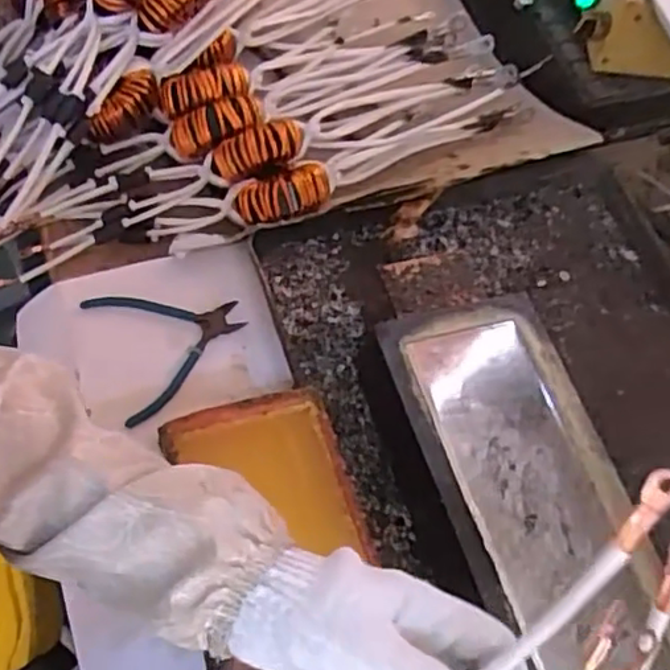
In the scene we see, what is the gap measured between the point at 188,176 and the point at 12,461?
1.405 ft

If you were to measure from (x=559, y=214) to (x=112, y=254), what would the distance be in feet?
1.491

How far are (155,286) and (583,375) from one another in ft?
1.327

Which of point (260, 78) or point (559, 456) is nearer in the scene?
point (559, 456)

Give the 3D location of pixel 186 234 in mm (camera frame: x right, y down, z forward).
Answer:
(-147, -98, 717)

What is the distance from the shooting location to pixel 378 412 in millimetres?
691

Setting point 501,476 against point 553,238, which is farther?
point 553,238

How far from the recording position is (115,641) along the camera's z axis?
1.834ft

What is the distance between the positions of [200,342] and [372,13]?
1.511 ft

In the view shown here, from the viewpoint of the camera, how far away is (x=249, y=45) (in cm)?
82.7

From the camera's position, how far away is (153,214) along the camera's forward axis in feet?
2.337

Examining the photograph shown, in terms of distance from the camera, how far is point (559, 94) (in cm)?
86.0

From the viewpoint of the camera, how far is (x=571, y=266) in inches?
31.84

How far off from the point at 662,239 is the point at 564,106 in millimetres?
171

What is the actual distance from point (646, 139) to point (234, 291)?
19.78 inches

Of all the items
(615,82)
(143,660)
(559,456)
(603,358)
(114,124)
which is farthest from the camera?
(615,82)

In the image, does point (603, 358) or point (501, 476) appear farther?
point (603, 358)

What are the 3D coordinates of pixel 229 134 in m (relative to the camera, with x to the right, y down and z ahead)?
(-0.105, -0.193, 0.716)

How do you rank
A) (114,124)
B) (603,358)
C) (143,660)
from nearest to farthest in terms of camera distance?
(143,660), (114,124), (603,358)

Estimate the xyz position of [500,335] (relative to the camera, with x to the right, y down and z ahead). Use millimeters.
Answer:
(126, 0, 653)

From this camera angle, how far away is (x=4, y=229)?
701mm

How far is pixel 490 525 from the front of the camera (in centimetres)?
59.3

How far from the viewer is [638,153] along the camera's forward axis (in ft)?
2.969
